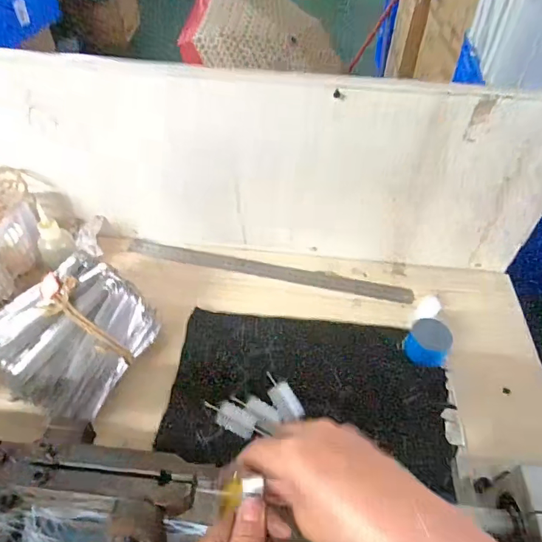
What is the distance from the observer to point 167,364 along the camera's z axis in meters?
0.528

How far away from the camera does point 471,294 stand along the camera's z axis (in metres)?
0.620

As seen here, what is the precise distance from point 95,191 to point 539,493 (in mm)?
754

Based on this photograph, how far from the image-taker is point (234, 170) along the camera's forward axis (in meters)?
0.588

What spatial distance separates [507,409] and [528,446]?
0.146 ft

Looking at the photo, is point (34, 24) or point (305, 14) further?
point (34, 24)

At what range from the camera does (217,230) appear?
667mm

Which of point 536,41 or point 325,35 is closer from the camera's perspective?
point 536,41

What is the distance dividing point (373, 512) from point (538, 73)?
121.7 cm

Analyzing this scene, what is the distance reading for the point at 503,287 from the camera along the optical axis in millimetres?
626

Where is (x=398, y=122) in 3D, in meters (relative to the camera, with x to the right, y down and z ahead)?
(0.147, -0.171, 0.504)

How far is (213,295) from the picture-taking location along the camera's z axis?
1.975 feet

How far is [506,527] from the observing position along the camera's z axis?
0.293 metres

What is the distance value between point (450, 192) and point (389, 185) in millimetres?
79

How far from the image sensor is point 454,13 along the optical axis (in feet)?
4.927

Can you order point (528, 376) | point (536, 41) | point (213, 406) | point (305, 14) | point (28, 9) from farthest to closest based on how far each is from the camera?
point (28, 9), point (305, 14), point (536, 41), point (528, 376), point (213, 406)

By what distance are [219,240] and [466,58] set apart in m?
1.096

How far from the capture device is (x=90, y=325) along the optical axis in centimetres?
45.7

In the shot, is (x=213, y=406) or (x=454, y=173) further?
(x=454, y=173)

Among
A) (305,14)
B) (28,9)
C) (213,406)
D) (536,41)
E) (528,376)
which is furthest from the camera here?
(28,9)

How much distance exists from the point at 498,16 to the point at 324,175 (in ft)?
2.941

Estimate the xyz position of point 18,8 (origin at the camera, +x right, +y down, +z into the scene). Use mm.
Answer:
(-1266, -1315, 2202)

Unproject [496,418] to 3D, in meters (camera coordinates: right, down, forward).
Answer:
(0.264, 0.173, 0.513)
